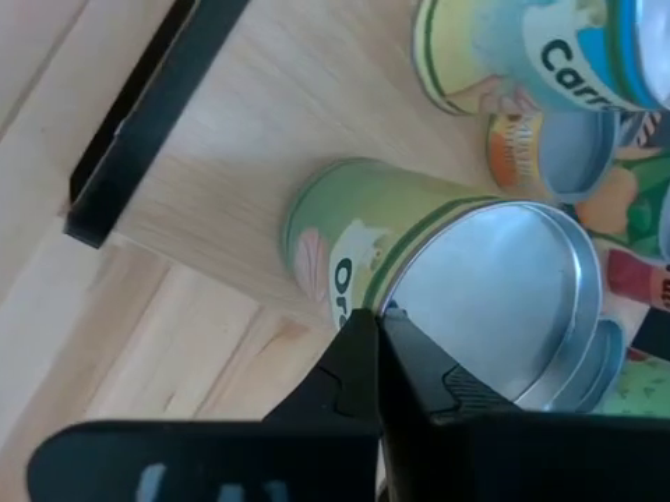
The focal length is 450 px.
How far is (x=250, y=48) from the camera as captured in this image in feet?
0.520

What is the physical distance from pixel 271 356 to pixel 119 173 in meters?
0.236

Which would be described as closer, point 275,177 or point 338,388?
point 338,388

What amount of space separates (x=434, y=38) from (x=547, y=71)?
1.98 inches

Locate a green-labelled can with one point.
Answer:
(360, 237)

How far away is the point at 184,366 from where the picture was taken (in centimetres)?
31.4

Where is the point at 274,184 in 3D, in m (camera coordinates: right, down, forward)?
(-0.024, -0.026, 0.179)

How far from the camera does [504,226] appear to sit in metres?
0.128

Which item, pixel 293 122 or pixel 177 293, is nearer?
pixel 293 122

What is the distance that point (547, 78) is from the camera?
0.163 metres

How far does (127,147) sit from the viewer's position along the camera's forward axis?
14.0cm

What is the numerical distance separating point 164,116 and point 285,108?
0.048 m

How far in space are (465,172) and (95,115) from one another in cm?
21.0

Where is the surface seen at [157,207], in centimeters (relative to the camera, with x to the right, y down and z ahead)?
(-6.2, -1.5, 15.5)

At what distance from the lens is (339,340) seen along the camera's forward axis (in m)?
0.083

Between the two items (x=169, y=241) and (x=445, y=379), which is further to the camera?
(x=169, y=241)

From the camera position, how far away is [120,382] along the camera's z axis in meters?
0.292

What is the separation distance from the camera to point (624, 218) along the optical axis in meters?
0.253
